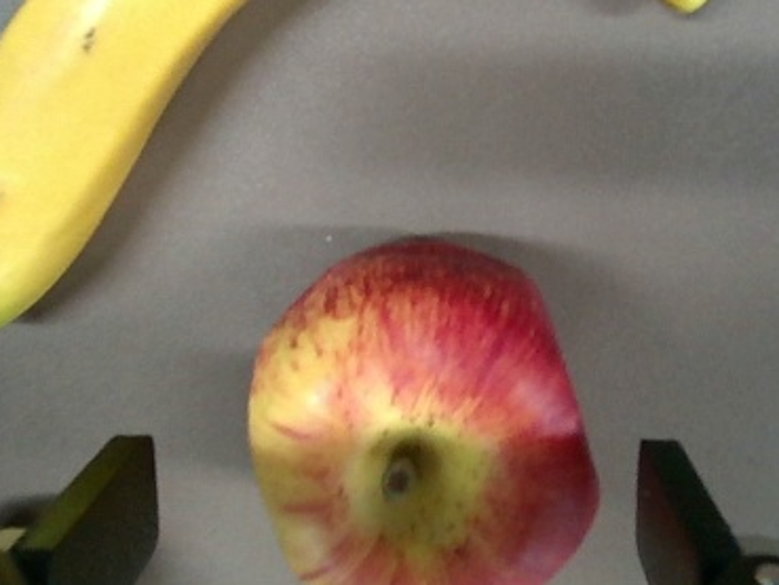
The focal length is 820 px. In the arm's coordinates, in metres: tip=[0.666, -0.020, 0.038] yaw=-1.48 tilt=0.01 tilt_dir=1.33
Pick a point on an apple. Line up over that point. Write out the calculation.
Apple: pixel (416, 431)
Spot straight below the gripper: (396, 485)
Gap right in the image ≈ 0.006 m
Gap up in the image ≈ 0.019 m
Image right, in the arm's axes = (cos(yaw), sin(yaw)) = (cos(-1.48), sin(-1.48)) = (0.091, -0.996)
Image up, in the arm's axes = (-sin(yaw), cos(yaw)) = (0.996, 0.091)
Move = gap right * image right + gap up * image up = 0.006 * (0.091, -0.996) + 0.019 * (0.996, 0.091) = (0.019, -0.004) m
Target = tip + move = (0.666, -0.020) + (0.019, -0.004) = (0.685, -0.024) m
Distance to move = sqrt(0.019^2 + (-0.004)^2) = 0.019 m
Lined up to begin with (within 0.02 m)? 0.019 < 0.02, so yes
